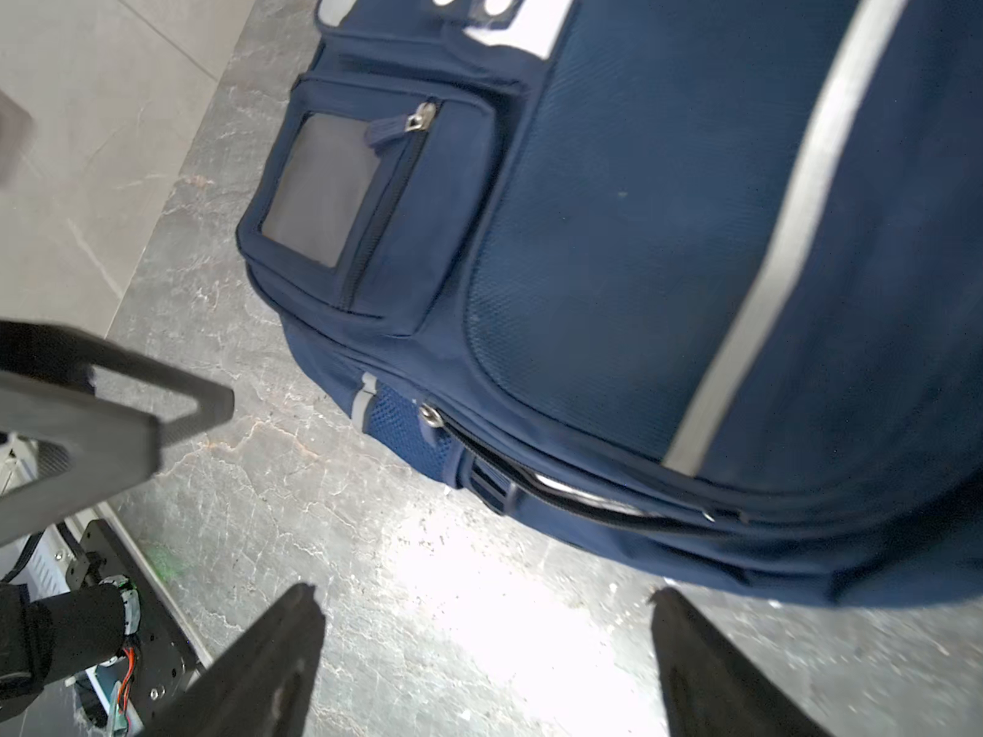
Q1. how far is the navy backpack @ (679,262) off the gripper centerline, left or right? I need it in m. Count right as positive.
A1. 0.07

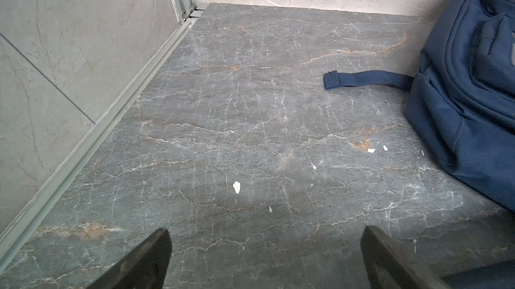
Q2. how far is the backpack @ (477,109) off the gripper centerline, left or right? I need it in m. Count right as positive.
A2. 0.17

